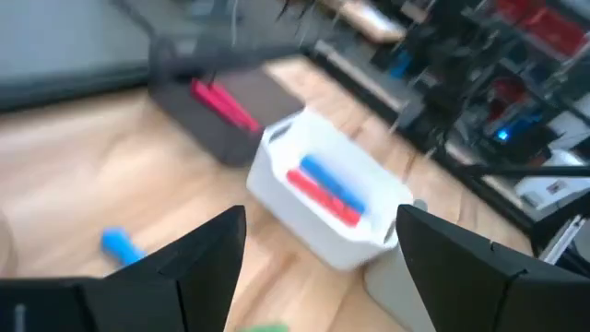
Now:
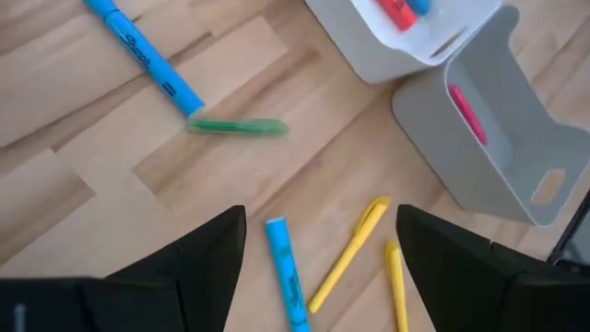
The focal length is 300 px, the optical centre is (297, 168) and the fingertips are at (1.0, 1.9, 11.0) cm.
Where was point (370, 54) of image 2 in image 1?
[339, 248]
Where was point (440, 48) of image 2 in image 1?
[386, 235]
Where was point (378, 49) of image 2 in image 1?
[342, 243]
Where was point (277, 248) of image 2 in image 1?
out of view
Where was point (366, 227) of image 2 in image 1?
out of view
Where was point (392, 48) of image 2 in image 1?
[352, 240]
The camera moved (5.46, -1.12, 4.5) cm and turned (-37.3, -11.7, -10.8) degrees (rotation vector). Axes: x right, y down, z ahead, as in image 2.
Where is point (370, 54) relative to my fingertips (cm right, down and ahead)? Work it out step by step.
In image 1: (339, 248)
Lens distortion: small
Corrected for the turn = (339, 248) rotated by (37.3, 11.7, 10.8) degrees = (411, 58)
Disparity in x = 411 - 370 = 41 px
Pixels from centre = 411 - 297 = 114 px
Depth = (focal length · move right - pixels from centre · move ahead) / disparity = (300 · 5.46 - 114 · 4.5) / 41 = (1638 - 513) / 41 = 1125 / 41 = 27.4 cm
Right of the camera = (x - centre x) · depth / focal length = (370 - 297) · 27.4 / 300 = 6.7 cm
Down from the camera = (y - centre y) · depth / focal length = (54 - 168) · 27.4 / 300 = -10.4 cm
Offset = (right, down, depth) - fingertips = (6.7, -10.4, 27.4) - (1.0, 1.9, 11.0) = (5.7, -12.3, 16.4) cm
Between the fingers? no
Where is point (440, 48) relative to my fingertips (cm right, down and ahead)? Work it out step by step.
In image 1: (386, 235)
Lens distortion: small
Corrected for the turn = (386, 235) rotated by (37.3, 11.7, 10.8) degrees = (471, 53)
Disparity in x = 471 - 440 = 31 px
Pixels from centre = 471 - 297 = 174 px
Depth = (focal length · move right - pixels from centre · move ahead) / disparity = (300 · 5.46 - 174 · 4.5) / 31 = (1638 - 783) / 31 = 855 / 31 = 27.6 cm
Right of the camera ≈ 13.3 cm
Down from the camera ≈ -11.2 cm
Offset = (right, down, depth) - fingertips = (13.3, -11.2, 27.6) - (1.0, 1.9, 11.0) = (12.3, -13.1, 16.6) cm
Between the fingers? no
